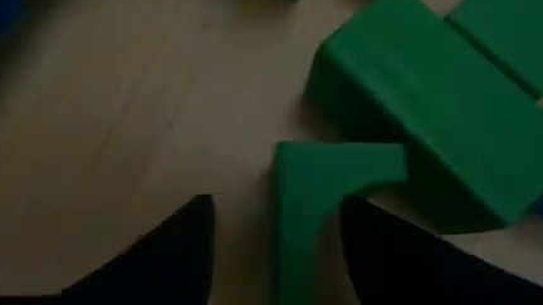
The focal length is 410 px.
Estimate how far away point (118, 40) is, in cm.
12.8
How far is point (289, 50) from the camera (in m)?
0.126
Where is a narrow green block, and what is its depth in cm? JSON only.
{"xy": [526, 21], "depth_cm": 10.5}
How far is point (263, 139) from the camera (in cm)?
11.9
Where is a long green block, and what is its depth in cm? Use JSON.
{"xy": [402, 82], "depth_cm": 9.4}
